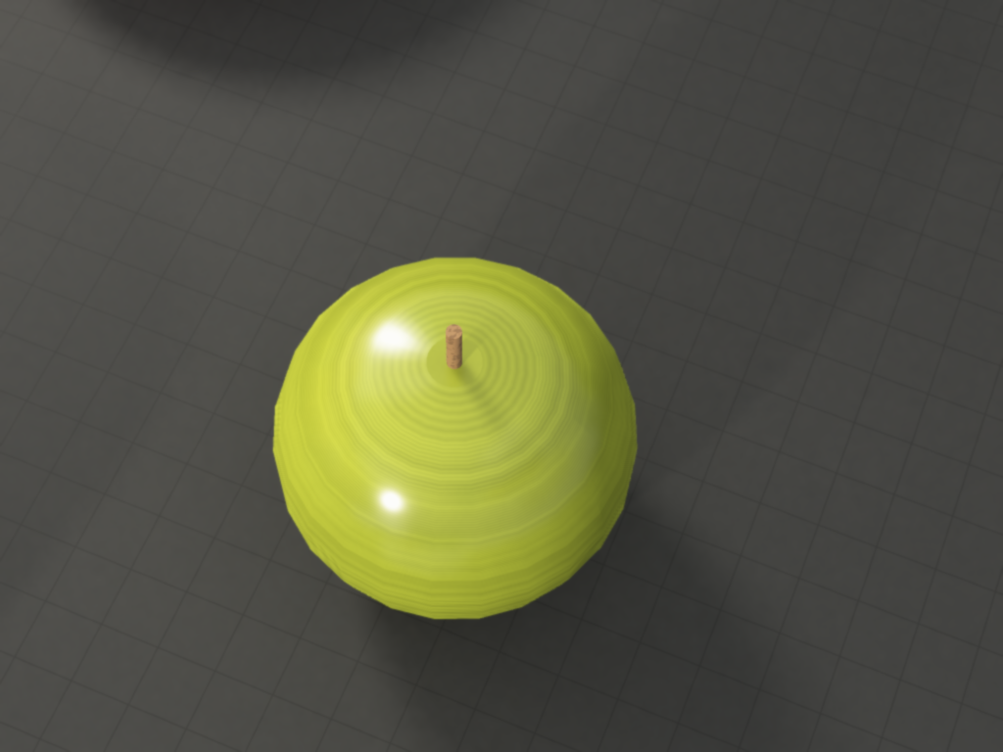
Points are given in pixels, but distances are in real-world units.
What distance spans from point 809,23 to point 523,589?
154 millimetres

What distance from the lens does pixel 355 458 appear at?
0.915 ft

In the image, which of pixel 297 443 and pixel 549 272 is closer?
pixel 297 443

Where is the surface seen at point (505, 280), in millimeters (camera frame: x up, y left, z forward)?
(16, -1, 292)

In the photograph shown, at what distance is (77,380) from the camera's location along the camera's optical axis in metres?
0.340

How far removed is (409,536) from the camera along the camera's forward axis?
10.98 inches

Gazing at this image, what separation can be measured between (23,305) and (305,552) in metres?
0.076

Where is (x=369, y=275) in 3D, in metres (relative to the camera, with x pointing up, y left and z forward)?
(0.020, 0.026, 0.351)

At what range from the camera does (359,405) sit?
28.0 cm

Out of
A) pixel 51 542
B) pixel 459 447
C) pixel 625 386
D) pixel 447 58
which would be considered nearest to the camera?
pixel 459 447

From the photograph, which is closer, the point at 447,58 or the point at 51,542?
the point at 51,542

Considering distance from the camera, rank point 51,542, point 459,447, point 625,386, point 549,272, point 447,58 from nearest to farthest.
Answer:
1. point 459,447
2. point 625,386
3. point 51,542
4. point 549,272
5. point 447,58

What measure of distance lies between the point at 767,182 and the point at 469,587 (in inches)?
4.75

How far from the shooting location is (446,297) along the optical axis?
28.7 cm

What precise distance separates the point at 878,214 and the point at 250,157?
12.7 cm

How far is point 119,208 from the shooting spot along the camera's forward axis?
35.7cm

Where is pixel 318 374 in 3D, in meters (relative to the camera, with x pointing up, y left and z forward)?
(0.000, 0.029, 0.287)

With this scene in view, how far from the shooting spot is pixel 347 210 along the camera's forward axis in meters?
0.358

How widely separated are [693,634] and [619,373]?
0.054 metres

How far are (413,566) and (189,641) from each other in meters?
0.057

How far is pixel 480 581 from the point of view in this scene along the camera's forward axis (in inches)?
11.19

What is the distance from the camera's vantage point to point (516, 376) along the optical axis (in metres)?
0.280
